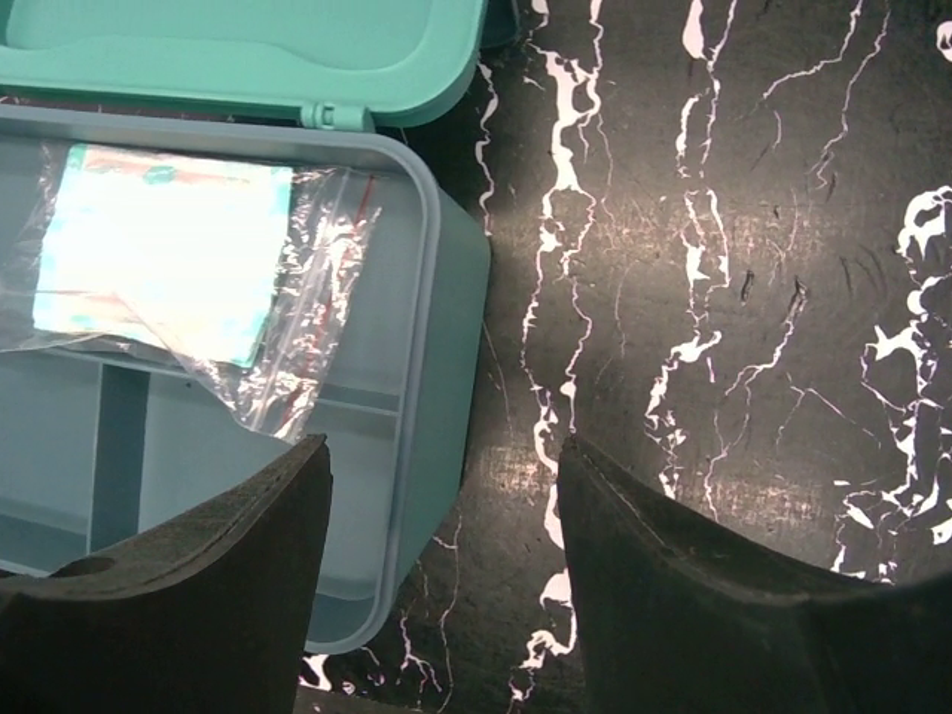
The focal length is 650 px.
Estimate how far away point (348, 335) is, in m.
0.21
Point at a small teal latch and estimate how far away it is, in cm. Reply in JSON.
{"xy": [325, 115], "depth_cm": 19.1}
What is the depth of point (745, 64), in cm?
27.5
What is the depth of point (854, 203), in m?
0.27
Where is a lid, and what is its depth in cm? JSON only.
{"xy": [127, 60], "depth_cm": 21.4}
